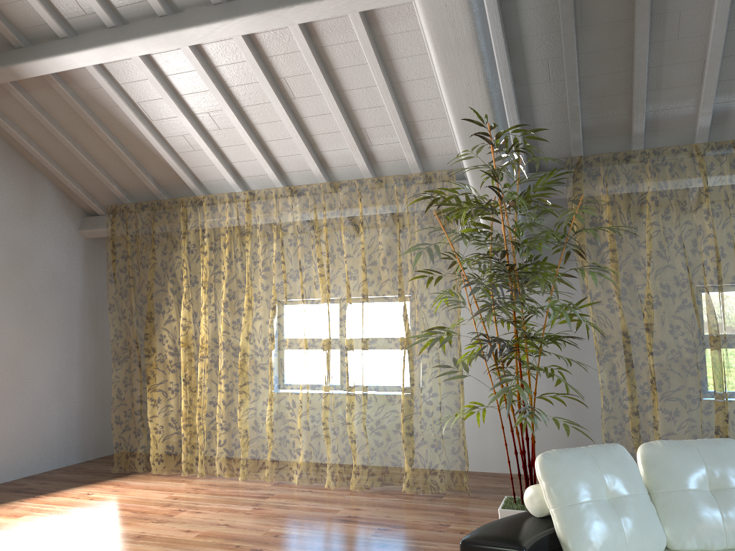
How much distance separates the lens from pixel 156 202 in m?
15.5

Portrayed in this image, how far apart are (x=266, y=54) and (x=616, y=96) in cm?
248

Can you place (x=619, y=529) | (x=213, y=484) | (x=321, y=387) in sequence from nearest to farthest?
(x=619, y=529)
(x=213, y=484)
(x=321, y=387)

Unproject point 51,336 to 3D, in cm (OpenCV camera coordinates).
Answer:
(-309, 59, 621)

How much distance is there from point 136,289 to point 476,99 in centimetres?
1412

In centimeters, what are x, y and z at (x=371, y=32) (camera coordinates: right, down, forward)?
(3, -162, 425)

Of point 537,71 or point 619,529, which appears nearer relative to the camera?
point 619,529

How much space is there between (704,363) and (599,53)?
6.47m

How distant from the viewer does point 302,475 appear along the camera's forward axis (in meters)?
13.0

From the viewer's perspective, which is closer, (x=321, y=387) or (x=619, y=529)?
(x=619, y=529)

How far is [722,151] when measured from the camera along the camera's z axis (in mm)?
9646

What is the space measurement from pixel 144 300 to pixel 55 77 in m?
12.0

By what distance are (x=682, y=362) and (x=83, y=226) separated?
8.49 metres

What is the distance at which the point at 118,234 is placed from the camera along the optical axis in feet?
53.0

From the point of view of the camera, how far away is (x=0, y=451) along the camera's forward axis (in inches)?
222

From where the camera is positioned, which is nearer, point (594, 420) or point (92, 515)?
point (92, 515)

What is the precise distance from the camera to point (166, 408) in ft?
50.7

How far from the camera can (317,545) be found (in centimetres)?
383

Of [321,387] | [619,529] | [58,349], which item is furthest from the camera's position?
[321,387]

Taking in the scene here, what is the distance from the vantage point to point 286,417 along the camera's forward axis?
14.0 m

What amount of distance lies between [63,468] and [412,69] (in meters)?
4.98

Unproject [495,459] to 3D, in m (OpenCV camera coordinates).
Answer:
(1.14, 1.65, 5.69)

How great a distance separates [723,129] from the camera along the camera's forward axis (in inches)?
180
